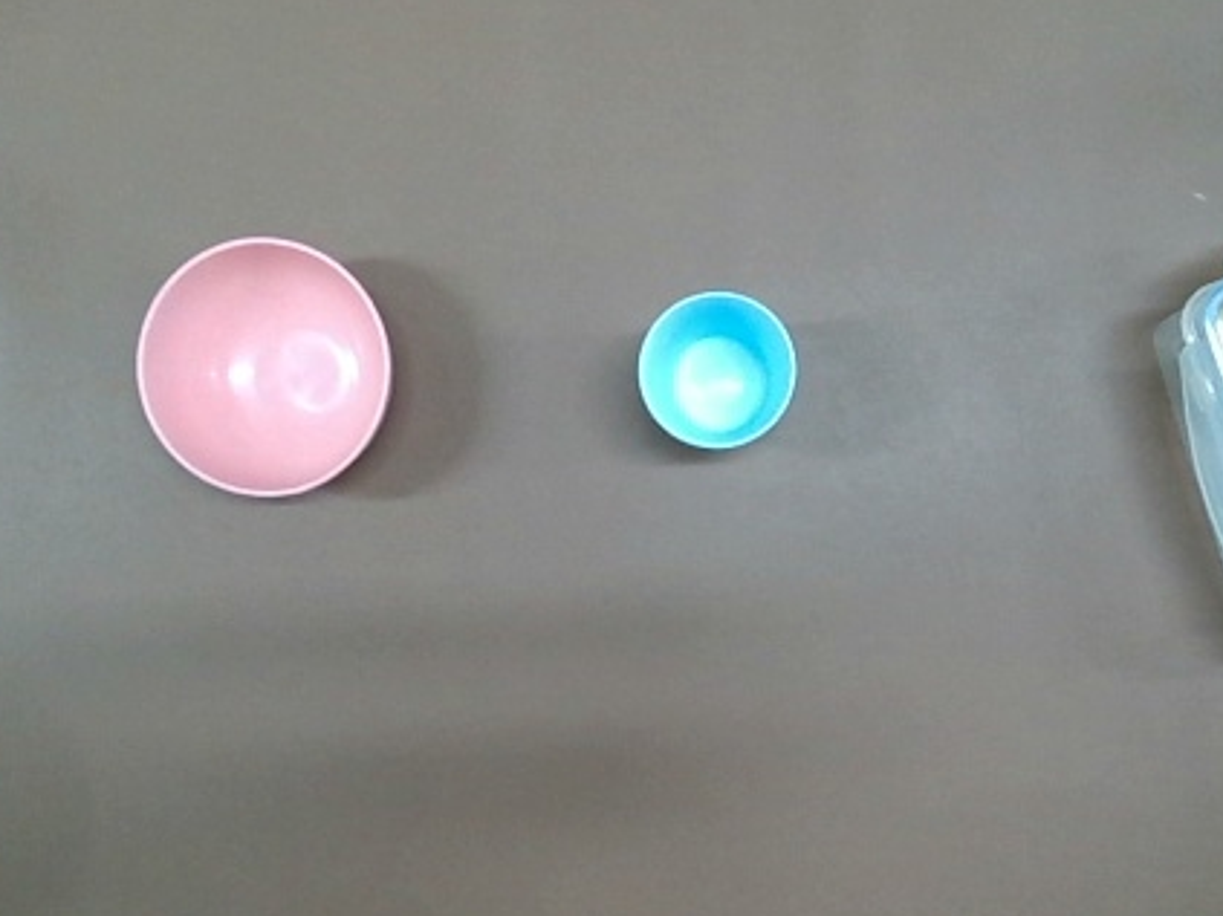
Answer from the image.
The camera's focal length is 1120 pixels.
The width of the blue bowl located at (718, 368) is 0.083 m.
